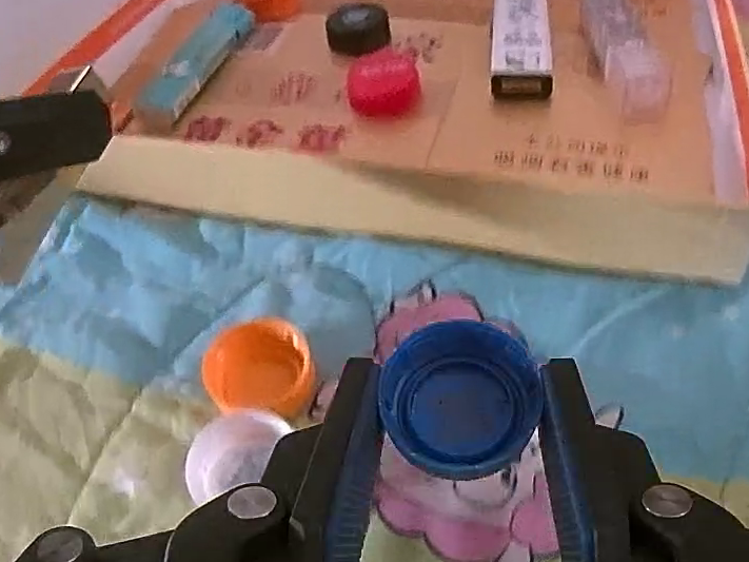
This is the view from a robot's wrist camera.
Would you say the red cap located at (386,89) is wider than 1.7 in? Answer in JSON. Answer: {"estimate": false}
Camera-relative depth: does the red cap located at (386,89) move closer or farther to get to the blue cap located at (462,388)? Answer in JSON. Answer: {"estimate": "closer"}
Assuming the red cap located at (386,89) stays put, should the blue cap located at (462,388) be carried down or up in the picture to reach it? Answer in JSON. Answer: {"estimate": "up"}
